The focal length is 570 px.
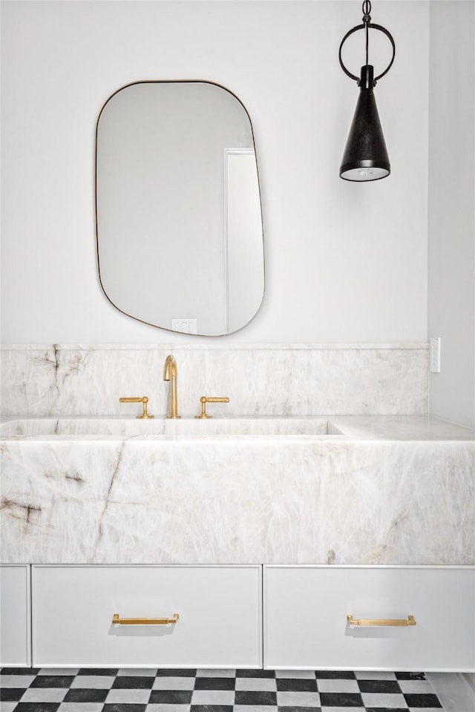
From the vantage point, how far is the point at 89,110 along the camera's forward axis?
2039 mm

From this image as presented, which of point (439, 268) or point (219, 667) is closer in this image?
point (219, 667)

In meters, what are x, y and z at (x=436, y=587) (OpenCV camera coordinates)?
(0.49, 0.57, 1.40)

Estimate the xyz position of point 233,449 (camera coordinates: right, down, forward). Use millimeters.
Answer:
(-10, 231, 1395)

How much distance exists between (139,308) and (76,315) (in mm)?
238

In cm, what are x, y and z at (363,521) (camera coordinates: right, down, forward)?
(31, 41, 139)

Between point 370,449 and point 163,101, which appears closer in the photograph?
point 370,449

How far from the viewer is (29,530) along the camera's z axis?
142 centimetres

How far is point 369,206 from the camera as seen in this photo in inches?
79.4

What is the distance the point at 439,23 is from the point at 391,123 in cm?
34

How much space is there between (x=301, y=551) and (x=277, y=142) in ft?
4.58

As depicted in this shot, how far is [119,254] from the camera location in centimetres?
202

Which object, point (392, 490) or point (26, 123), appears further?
point (26, 123)

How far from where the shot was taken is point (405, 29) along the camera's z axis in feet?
6.57

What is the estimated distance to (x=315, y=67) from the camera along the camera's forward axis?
2.02 metres

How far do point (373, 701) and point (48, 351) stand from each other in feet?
4.86

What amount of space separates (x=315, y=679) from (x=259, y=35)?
2088 millimetres

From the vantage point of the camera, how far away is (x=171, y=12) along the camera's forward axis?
2.03m

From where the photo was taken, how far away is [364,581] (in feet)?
4.62

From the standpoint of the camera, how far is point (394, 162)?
2014 mm

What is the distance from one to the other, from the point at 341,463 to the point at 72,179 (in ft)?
4.60
